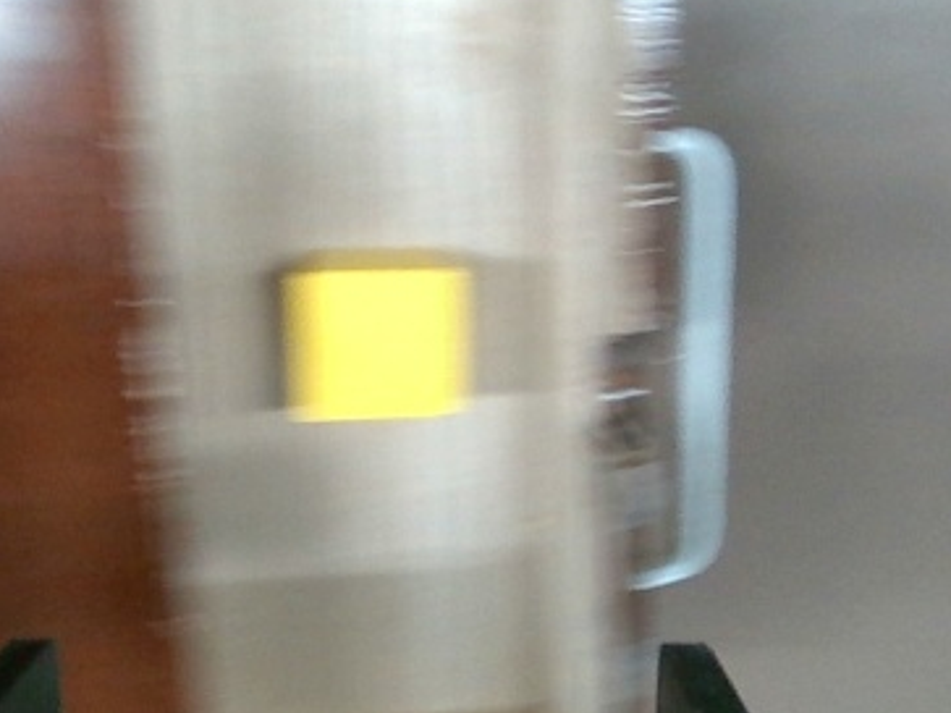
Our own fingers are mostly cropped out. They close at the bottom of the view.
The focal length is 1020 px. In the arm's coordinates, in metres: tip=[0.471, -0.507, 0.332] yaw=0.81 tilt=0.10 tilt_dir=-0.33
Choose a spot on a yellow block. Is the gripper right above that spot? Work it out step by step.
Yellow block: pixel (375, 321)
Where the gripper would land: (368, 398)
Error right in the picture: about 0.003 m
Error up in the picture: about 0.027 m
Picture right, in the arm's axes = (cos(yaw), sin(yaw)) = (cos(0.81), sin(0.81)) = (0.689, 0.724)
Picture up, in the arm's axes = (-sin(yaw), cos(yaw)) = (-0.724, 0.689)
Move = error right * picture right + error up * picture up = 0.003 * (0.689, 0.724) + 0.027 * (-0.724, 0.689) = (-0.017, 0.021) m
Target = tip + move = (0.471, -0.507) + (-0.017, 0.021) = (0.454, -0.486) m
Distance to move = sqrt((-0.017)^2 + 0.021^2) = 0.027 m
Lined up (within 0.02 m)? 0.027 >= 0.02, so no
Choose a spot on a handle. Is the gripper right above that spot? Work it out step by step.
Handle: pixel (703, 339)
Where the gripper would land: (368, 398)
Error right in the picture: about 0.164 m
Error up in the picture: about -0.017 m (as if seen from straight overhead; perspective puts the point's pixel above the landing spot)
Picture right, in the arm's axes = (cos(yaw), sin(yaw)) = (cos(0.81), sin(0.81)) = (0.689, 0.724)
Picture up, in the arm's axes = (-sin(yaw), cos(yaw)) = (-0.724, 0.689)
Move = error right * picture right + error up * picture up = 0.164 * (0.689, 0.724) + (-0.017) * (-0.724, 0.689) = (0.125, 0.107) m
Target = tip + move = (0.471, -0.507) + (0.125, 0.107) = (0.596, -0.400) m
Distance to move = sqrt(0.125^2 + 0.107^2) = 0.165 m
Lined up (within 0.02 m)? 0.165 >= 0.02, so no
